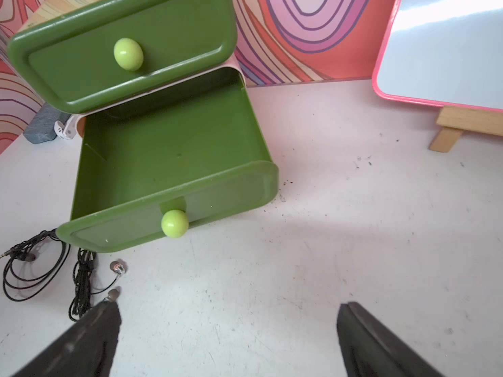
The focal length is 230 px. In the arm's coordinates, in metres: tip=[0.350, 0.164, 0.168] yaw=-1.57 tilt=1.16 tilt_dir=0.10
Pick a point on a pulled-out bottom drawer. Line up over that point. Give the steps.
Pulled-out bottom drawer: pixel (220, 197)
Going straight down, the gripper lands at: (268, 355)
Gap right in the image ≈ -0.025 m
Gap up in the image ≈ 0.105 m
Image right, in the arm's axes = (cos(yaw), sin(yaw)) = (cos(-1.57), sin(-1.57)) = (0.001, -1.000)
Image up, in the arm's axes = (-sin(yaw), cos(yaw)) = (1.000, 0.001)
Move = gap right × image right + gap up × image up = -0.025 × (0.001, -1.000) + 0.105 × (1.000, 0.001) = (0.105, 0.025) m
Goal = tip + move = (0.350, 0.164) + (0.105, 0.025) = (0.455, 0.189) m
Distance to move = √(0.105² + 0.025²) = 0.108 m
Lined up before moving (within 0.02 m)? 0.108 ≥ 0.02, so no
